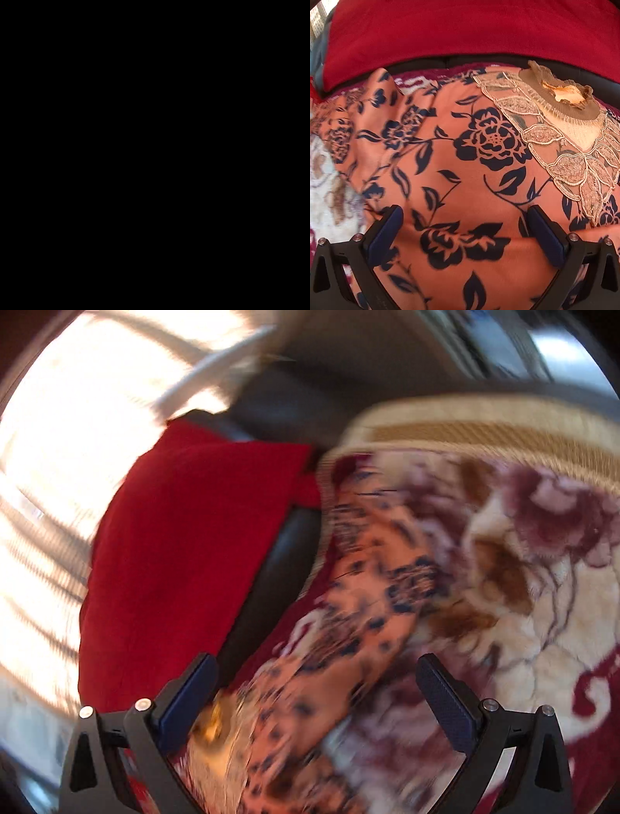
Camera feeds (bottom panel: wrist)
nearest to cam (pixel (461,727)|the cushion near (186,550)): pixel (461,727)
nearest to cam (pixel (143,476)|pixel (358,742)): pixel (358,742)
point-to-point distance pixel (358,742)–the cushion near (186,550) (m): 0.471
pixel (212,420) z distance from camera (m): 0.466
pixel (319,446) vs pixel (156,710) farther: pixel (319,446)
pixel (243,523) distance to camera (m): 0.440
